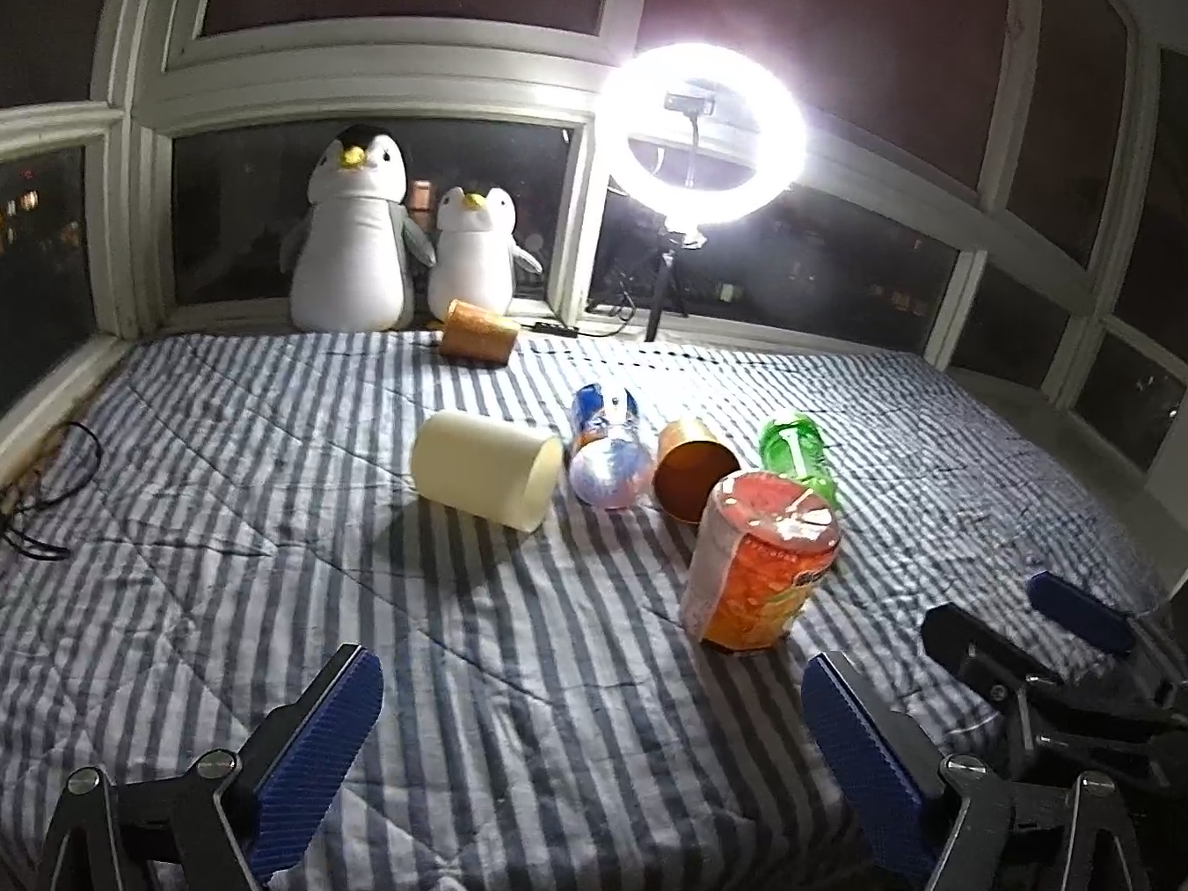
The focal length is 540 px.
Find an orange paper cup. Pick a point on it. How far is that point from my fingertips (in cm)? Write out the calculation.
Where the fingertips would meet: pixel (592, 636), depth ≈ 13.1 cm
Orange paper cup: pixel (695, 460), depth ≈ 42.7 cm
Forward = object depth - fingertip depth = 42.7 - 13.1 = 29.6 cm
Right of the fingertips ≈ 8.1 cm
Down from the fingertips ≈ -6.2 cm
Distance = √(forward² + right² + down²) = √(29.6² + 8.1² + (-6.2)²) = 31.3 cm
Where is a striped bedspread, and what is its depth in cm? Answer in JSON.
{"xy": [563, 777], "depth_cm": 24.9}
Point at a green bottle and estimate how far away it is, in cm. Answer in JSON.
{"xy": [792, 444], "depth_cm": 47.7}
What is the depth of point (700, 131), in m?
0.650
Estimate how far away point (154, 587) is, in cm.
27.8
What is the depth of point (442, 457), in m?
0.373
